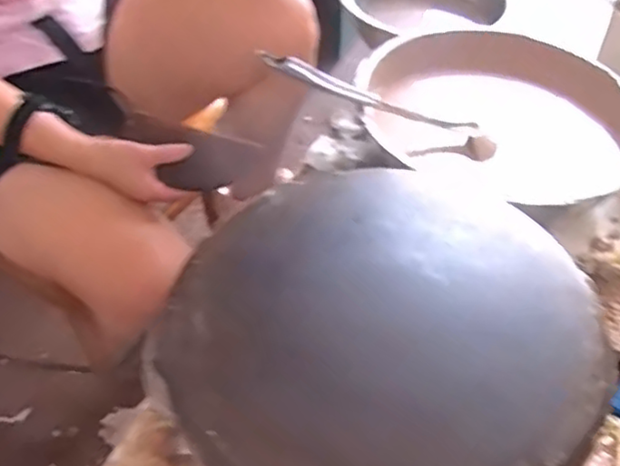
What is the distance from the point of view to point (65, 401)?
1153mm

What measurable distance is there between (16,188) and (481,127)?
580 mm

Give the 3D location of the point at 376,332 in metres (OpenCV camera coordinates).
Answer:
(0.055, 0.082, 0.536)

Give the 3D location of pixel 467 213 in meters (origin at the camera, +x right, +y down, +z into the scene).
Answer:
(0.163, -0.020, 0.660)

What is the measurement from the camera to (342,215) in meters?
0.637

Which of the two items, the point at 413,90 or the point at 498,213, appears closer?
the point at 498,213

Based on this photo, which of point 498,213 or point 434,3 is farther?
point 434,3

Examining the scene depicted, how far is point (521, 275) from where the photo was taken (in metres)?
0.587

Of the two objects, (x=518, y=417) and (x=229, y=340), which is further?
(x=229, y=340)

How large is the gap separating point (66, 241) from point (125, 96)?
0.226 meters

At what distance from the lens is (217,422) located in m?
0.487

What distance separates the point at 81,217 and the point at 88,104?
0.196 metres

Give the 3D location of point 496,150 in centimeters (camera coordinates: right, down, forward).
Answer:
(24.1, -10.7, 82.4)

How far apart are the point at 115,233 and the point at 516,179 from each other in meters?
0.500

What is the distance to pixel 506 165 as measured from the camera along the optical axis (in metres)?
0.790

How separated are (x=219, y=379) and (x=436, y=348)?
0.569 feet

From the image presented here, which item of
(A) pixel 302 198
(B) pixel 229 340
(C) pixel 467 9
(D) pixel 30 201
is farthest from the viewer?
(C) pixel 467 9

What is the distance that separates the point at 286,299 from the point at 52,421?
30.08 inches

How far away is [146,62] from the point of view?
0.918m

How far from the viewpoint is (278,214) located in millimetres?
639

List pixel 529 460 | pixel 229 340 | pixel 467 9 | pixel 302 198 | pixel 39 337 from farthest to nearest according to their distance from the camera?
pixel 39 337, pixel 467 9, pixel 302 198, pixel 229 340, pixel 529 460

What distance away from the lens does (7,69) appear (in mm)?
849

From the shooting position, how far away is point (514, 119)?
876 mm
